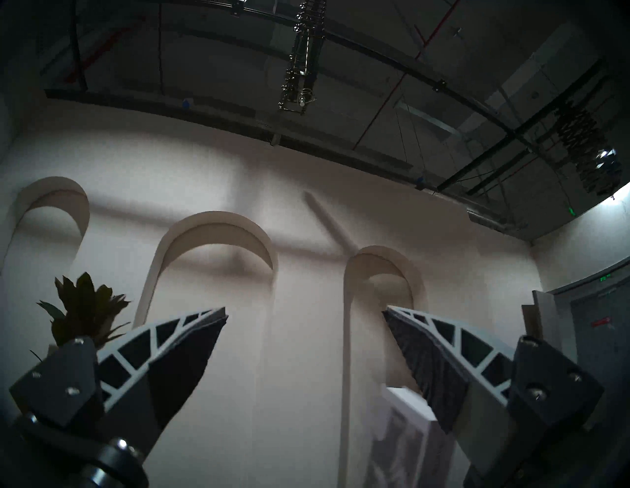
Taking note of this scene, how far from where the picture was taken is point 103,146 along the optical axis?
1579 mm

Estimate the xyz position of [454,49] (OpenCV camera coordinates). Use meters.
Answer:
(1.293, -1.735, 1.776)

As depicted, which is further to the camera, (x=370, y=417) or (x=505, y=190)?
(x=505, y=190)

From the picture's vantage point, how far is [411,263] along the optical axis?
2092 millimetres

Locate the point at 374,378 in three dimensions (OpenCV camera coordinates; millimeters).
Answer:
(489, 1035, 1740)

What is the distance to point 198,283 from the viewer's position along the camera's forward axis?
5.307 ft

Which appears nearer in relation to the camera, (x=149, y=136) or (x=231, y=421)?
(x=231, y=421)

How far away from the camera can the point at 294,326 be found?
1.534 m

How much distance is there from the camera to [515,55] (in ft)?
5.471

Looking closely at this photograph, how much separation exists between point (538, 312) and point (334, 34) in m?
3.797

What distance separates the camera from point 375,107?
2284 millimetres

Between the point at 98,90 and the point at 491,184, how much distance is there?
524.5 centimetres

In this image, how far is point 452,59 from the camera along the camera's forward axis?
185.4 centimetres

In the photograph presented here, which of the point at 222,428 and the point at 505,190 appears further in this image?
the point at 505,190

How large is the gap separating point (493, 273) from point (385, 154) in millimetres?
2036

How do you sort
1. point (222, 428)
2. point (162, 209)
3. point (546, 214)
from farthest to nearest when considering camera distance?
point (546, 214)
point (162, 209)
point (222, 428)

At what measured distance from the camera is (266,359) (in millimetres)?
1408

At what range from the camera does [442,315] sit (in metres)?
1.955

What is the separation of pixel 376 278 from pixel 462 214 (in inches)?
58.13

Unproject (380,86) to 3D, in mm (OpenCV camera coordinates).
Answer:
(660, -1482, 2113)

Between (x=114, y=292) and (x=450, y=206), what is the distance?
10.494 ft

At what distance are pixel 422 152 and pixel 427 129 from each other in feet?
0.935

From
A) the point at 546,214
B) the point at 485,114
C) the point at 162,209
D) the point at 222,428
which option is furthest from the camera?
the point at 546,214
